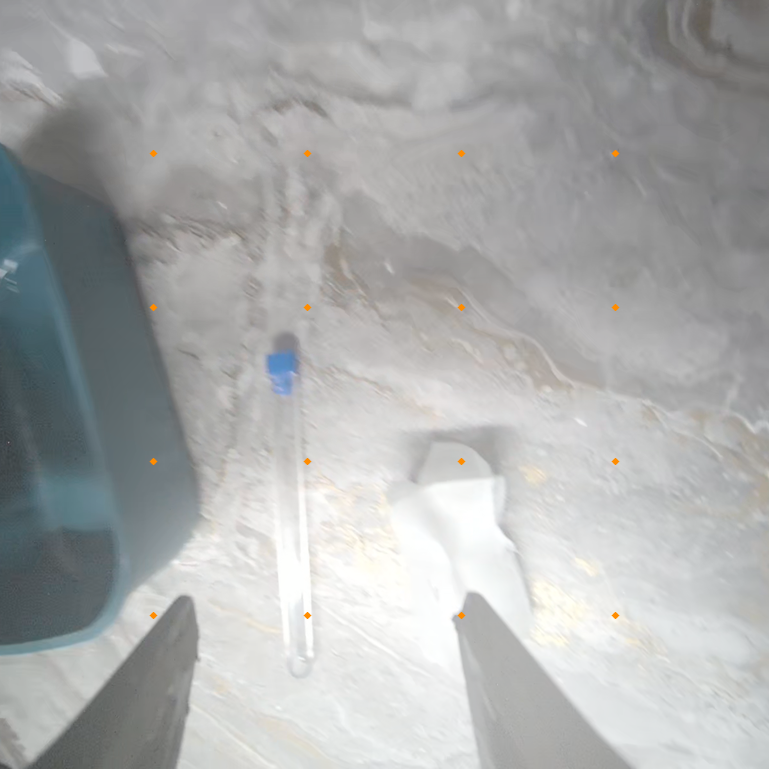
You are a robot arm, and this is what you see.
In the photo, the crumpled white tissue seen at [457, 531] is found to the right of the gripper.
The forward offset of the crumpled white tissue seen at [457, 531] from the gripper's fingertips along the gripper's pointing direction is 2.9 inches.
